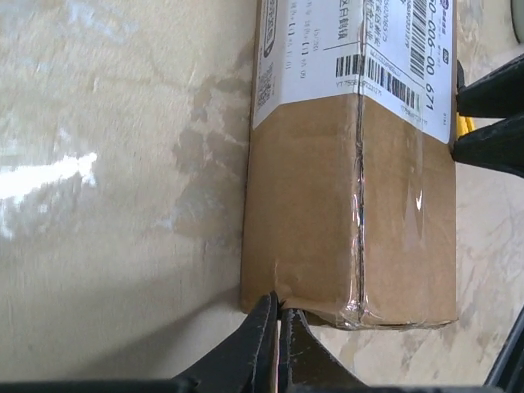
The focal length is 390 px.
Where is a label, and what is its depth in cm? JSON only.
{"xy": [319, 54], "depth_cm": 14.4}
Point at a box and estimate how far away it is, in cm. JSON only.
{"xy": [350, 229], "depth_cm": 13.0}
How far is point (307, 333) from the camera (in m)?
0.106
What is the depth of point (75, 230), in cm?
13.2
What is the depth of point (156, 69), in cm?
15.4
